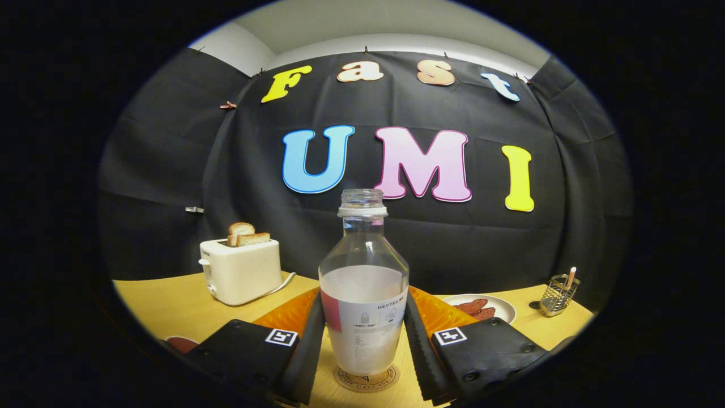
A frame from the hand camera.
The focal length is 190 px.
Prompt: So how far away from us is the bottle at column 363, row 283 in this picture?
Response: 9.6 cm

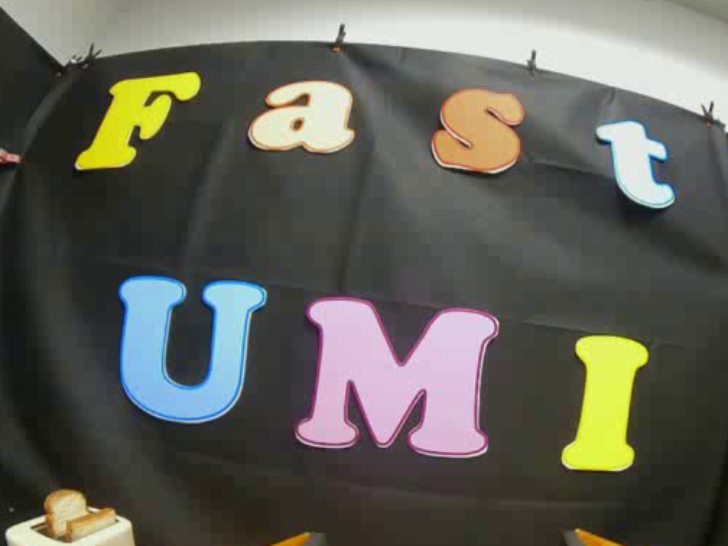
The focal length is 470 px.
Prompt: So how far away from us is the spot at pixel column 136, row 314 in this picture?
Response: 89.1 cm

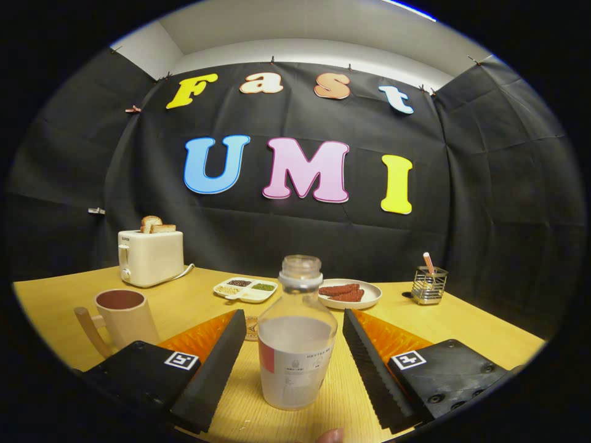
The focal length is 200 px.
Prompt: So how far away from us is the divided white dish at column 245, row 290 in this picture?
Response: 42.6 cm

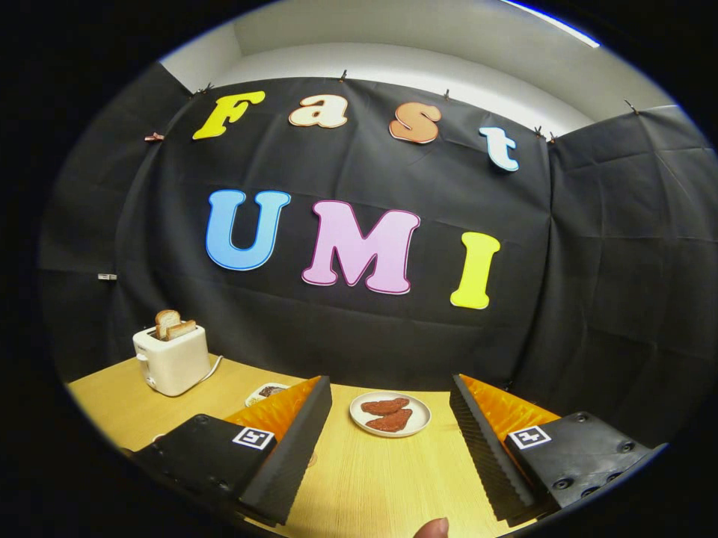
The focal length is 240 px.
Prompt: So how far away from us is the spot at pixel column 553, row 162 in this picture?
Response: 77.8 cm

